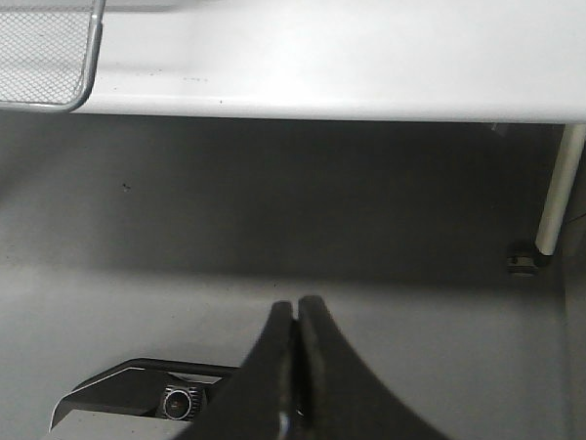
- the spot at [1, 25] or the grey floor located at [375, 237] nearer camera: the spot at [1, 25]
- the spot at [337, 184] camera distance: 100 centimeters
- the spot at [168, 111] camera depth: 39 centimeters
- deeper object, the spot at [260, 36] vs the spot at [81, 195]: the spot at [81, 195]
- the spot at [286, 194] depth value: 100 centimeters
